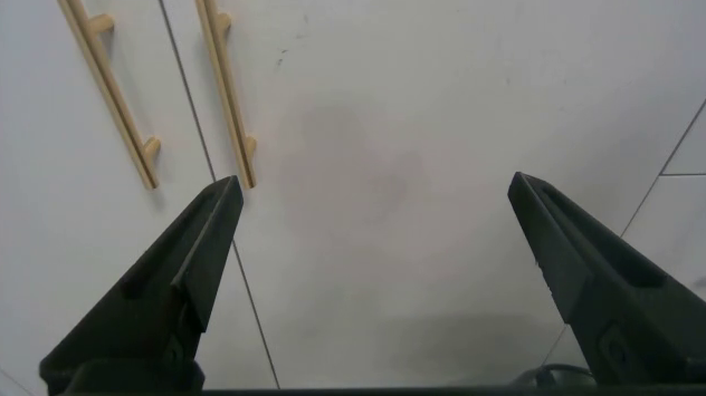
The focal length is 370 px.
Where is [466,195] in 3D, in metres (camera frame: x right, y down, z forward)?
(0.100, -0.002, 0.322)

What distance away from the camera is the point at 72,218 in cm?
32.2

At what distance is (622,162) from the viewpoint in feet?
0.996

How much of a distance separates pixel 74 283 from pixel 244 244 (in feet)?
0.656

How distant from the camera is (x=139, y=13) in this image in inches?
8.73

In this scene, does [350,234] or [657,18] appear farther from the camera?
[350,234]

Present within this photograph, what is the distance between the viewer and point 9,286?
375 mm

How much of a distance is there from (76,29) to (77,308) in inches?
13.17

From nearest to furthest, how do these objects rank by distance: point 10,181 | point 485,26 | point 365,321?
1. point 485,26
2. point 10,181
3. point 365,321

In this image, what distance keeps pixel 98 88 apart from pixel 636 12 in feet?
1.190

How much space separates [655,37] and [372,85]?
0.192 m

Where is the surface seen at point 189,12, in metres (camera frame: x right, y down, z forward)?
(-0.102, -0.115, 0.222)

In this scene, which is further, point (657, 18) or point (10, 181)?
point (10, 181)

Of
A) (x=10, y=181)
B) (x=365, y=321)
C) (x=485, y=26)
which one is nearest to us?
(x=485, y=26)

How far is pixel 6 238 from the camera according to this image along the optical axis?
333 millimetres

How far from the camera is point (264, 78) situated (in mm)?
250

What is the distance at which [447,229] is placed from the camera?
0.347m

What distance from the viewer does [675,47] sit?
246 millimetres

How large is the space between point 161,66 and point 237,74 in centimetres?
5.1

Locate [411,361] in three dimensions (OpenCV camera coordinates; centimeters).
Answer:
(8.3, 23.4, 51.1)

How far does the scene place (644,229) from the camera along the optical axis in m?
0.355

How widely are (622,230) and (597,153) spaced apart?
0.111 meters

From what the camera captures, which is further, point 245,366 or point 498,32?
point 245,366
